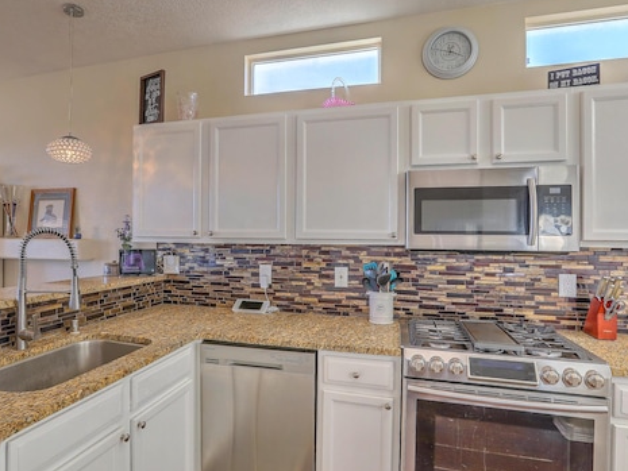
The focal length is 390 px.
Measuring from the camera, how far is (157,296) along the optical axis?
2723 mm

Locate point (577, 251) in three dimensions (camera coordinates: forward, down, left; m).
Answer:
(2.12, 0.08, -1.28)

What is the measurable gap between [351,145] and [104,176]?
2076 millimetres

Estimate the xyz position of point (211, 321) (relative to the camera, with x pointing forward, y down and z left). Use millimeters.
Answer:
(2249, 505, 607)

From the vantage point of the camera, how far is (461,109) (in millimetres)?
2158

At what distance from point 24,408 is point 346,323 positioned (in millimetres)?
1618

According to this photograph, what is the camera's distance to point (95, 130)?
3.06m

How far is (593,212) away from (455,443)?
1.28 m

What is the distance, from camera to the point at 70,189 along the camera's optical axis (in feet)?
10.2

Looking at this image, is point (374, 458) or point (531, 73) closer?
point (374, 458)

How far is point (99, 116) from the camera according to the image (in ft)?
9.98

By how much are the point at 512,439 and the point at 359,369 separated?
2.19 ft

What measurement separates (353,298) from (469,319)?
67 centimetres

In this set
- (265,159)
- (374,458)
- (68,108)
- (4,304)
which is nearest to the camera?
(4,304)

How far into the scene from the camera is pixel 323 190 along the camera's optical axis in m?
2.28

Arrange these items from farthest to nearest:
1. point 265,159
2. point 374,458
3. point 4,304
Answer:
point 265,159 > point 374,458 > point 4,304

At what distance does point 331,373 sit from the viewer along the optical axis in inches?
75.8

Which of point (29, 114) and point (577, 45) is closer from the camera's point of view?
point (577, 45)

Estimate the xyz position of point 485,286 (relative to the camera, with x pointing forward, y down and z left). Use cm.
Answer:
(240, 30, -97)

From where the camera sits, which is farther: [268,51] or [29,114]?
[29,114]

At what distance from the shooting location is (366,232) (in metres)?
2.22

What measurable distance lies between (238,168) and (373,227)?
880 millimetres

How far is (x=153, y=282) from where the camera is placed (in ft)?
8.75
